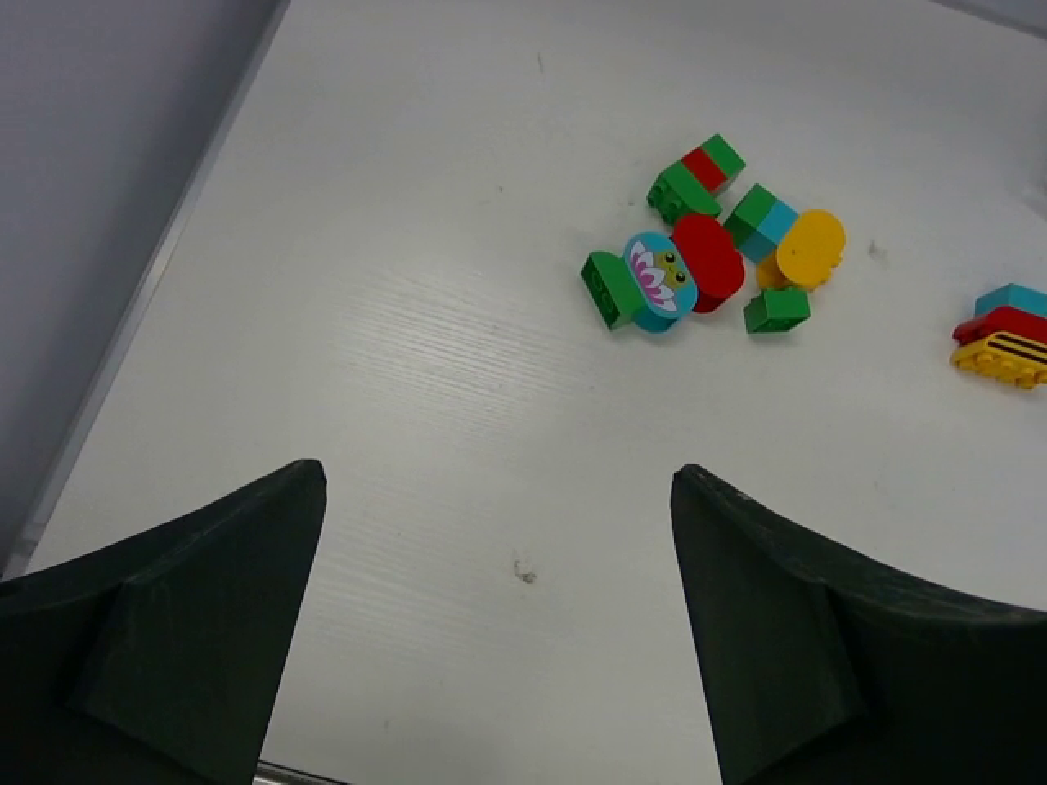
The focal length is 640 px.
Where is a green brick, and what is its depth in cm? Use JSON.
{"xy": [779, 309], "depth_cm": 42.4}
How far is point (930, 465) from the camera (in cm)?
44.4
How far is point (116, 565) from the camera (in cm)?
8.5
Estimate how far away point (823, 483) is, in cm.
43.3
